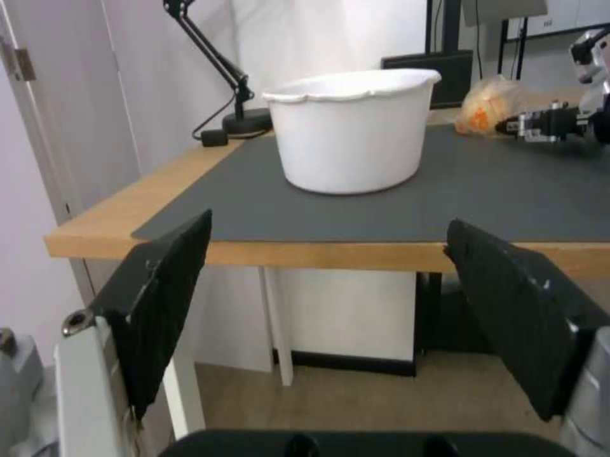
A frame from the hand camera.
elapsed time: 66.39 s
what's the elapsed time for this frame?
66.39 s

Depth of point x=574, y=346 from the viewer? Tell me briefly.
I'd estimate 2.9 inches.

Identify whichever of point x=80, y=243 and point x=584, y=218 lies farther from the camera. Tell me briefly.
I think point x=80, y=243.

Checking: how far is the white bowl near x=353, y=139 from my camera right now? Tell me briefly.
Its depth is about 13.9 inches.

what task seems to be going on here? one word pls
Manipulation

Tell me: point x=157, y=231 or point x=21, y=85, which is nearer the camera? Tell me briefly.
Looks like point x=157, y=231.

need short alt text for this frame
Gripper's view of a lab table with a white tub on a grey mat.

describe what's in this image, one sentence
A wrist camera view between two dark gripper fingers shows a wooden table with a dark grey mat, a white tub, a black desk lamp, a crumpled plastic bag and part of another robotic device on the right.

